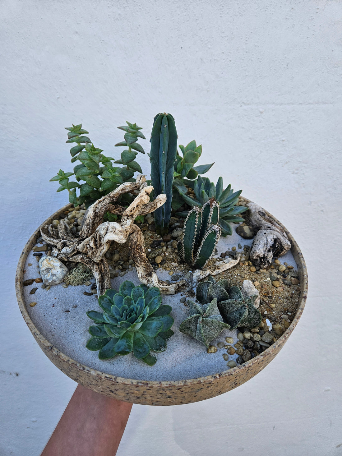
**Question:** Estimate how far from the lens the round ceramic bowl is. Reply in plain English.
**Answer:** 46.4 cm, roughly.

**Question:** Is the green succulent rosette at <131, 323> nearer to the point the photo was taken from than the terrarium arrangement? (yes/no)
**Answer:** yes

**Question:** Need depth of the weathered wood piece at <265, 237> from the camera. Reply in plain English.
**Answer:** That's 60.1 cm.

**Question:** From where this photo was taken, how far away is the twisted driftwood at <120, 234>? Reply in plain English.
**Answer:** About 52.0 cm from the camera.

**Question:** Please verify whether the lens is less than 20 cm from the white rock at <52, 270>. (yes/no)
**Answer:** no

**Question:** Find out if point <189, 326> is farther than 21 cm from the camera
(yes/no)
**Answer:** yes

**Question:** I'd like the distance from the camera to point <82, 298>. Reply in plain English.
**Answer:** Somewhere near 55.7 cm.

